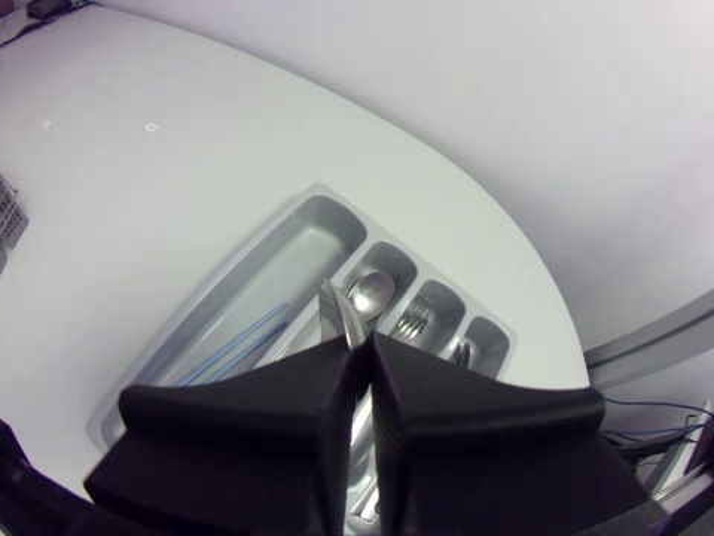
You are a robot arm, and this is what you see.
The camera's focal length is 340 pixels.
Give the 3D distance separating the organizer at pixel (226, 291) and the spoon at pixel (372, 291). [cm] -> 15.0 centimetres
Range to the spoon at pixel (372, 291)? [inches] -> 14.1 inches
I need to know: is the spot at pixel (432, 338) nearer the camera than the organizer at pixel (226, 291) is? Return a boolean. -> false
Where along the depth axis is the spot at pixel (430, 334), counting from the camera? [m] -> 0.365 metres
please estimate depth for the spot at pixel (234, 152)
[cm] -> 42.5 centimetres
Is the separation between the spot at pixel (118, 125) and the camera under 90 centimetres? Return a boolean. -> true
